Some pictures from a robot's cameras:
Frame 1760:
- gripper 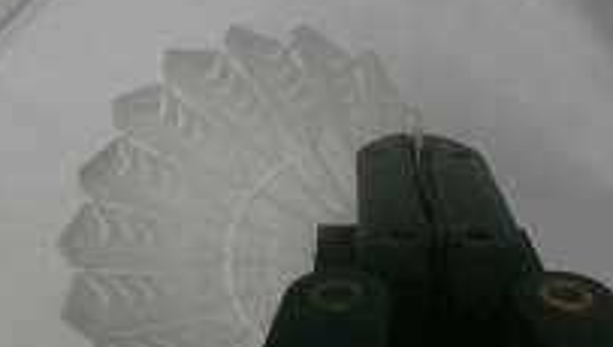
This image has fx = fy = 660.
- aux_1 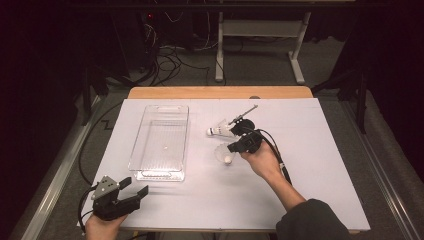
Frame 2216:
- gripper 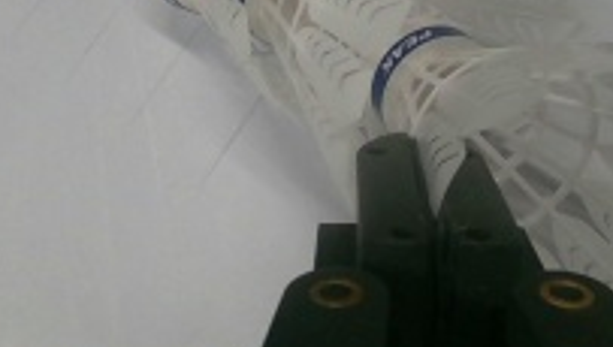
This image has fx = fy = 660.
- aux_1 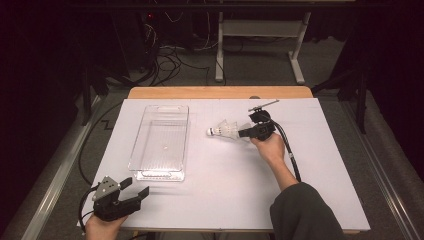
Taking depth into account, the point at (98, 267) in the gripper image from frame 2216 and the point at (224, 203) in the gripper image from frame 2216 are 3.8 cm apart.
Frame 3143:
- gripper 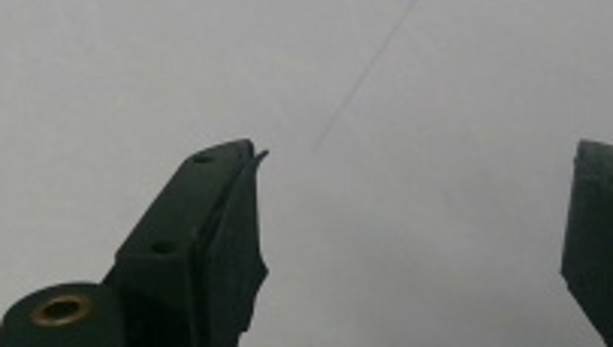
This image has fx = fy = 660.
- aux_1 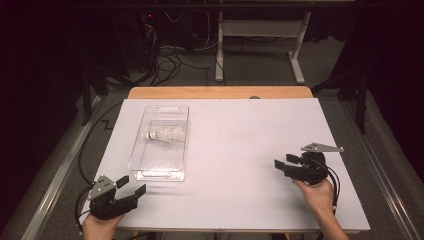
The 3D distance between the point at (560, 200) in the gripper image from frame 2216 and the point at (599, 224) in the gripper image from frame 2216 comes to 0.8 cm.
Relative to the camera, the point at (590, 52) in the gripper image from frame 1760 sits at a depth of 17.3 cm.
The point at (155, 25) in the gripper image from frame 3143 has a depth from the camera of 24.0 cm.
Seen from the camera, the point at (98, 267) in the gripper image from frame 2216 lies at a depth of 17.3 cm.
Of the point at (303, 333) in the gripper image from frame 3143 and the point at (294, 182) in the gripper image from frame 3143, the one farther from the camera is the point at (294, 182) in the gripper image from frame 3143.
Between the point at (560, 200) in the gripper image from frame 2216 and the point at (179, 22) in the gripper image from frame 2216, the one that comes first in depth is the point at (560, 200) in the gripper image from frame 2216.
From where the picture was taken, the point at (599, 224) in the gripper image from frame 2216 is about 10.8 cm away.
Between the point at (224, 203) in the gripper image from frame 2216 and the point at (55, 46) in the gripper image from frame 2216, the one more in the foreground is the point at (224, 203) in the gripper image from frame 2216.
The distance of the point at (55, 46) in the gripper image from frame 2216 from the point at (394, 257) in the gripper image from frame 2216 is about 16.0 cm.
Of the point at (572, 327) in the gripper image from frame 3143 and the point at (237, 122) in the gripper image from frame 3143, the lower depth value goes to the point at (572, 327) in the gripper image from frame 3143.
